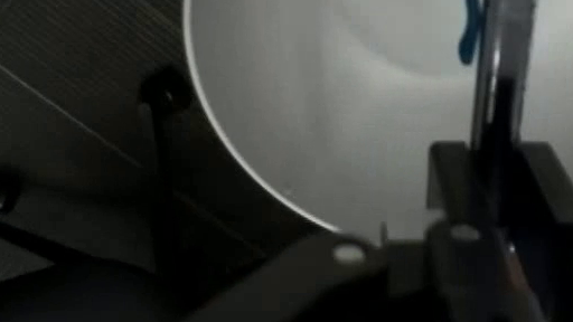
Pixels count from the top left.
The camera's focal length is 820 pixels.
Give the depth of the spot at pixel (255, 113) relative to the camera. In millimeters, please. Answer in a sentence.
It's roughly 309 millimetres from the lens.
How far off is the spot at pixel (451, 182) from whoever took this picture? In millimeters, please. Tell me briefly.
148 millimetres.
The spot at pixel (448, 24) closer than 600 millimetres to the lens? Answer yes or no.
Yes
Could you estimate how far the spot at pixel (137, 190) is from the camera? In millimeters, please. Answer in a sentence.
The camera is 1559 millimetres from the spot at pixel (137, 190).
For this image, determine the depth of the spot at pixel (541, 268). In millimeters, please. Tell me briefly.
Roughly 144 millimetres from the viewpoint.
Give me the range from the camera to the spot at pixel (229, 36). In millimeters, please. Tell me briefly.
295 millimetres, roughly.
Is the spot at pixel (49, 130) more distant from the camera than 3600 millimetres? Answer yes or no.
No
